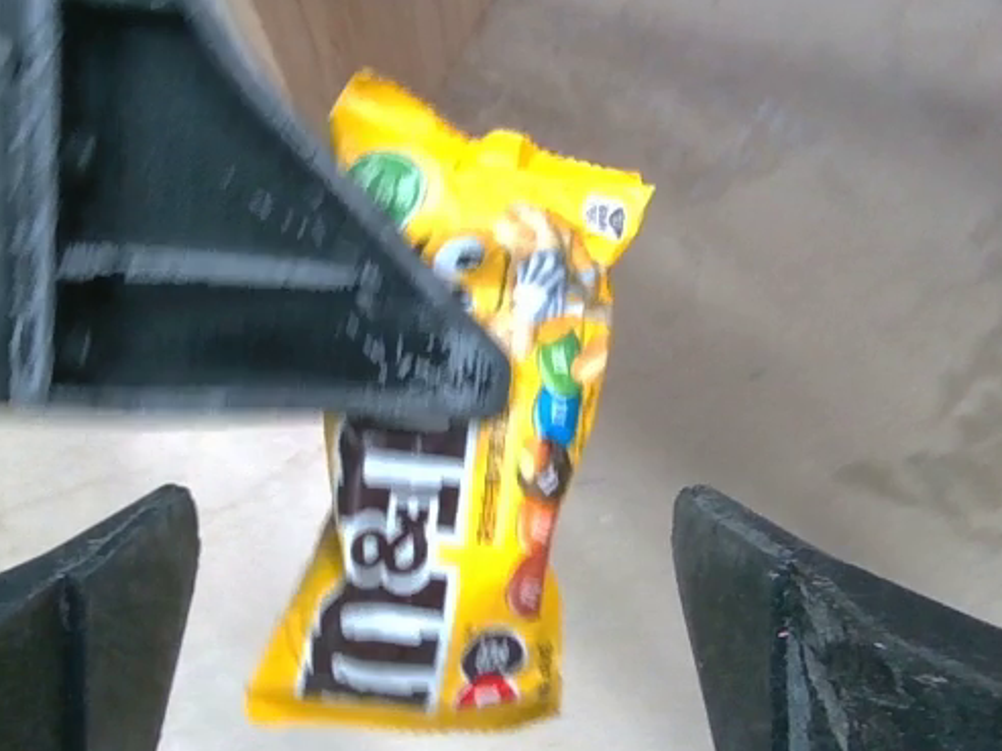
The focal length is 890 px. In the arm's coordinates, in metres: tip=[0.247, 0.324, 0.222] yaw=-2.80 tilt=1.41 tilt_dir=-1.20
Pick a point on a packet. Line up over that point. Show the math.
Packet: at (412, 644)
Going straight down, the gripper lands at: (448, 540)
Error right in the image ≈ -0.009 m
Error up in the image ≈ -0.016 m
Image right, in the arm's axes = (cos(yaw), sin(yaw)) = (cos(-2.80), sin(-2.80)) = (-0.942, -0.335)
Image up, in the arm's axes = (-sin(yaw), cos(yaw)) = (0.335, -0.942)
Move = error right * image right + error up * image up = -0.009 * (-0.942, -0.335) + (-0.016) * (0.335, -0.942) = (0.003, 0.018) m
New position = tip + move = (0.247, 0.324) + (0.003, 0.018) = (0.250, 0.342) m
Distance to move = sqrt(0.003^2 + 0.018^2) = 0.018 m
Lined up already (within 0.02 m)? 0.018 < 0.02, so yes
